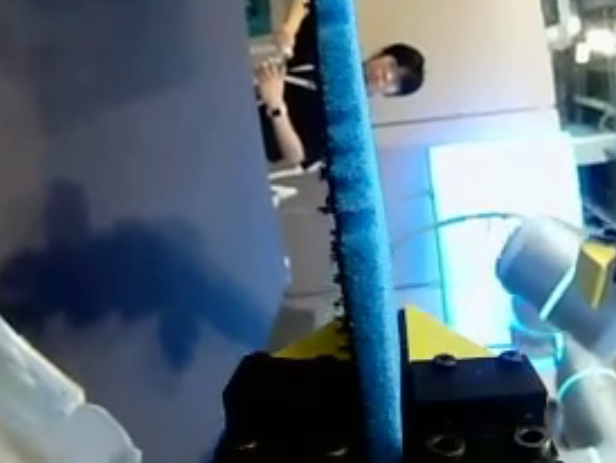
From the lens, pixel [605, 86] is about 19 feet away.
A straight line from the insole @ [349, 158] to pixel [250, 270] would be 3 feet long.
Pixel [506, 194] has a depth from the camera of 6 feet.
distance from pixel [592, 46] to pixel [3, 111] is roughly 24 feet
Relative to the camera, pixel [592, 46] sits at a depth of 19 feet.
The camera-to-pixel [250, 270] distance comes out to 3 feet.
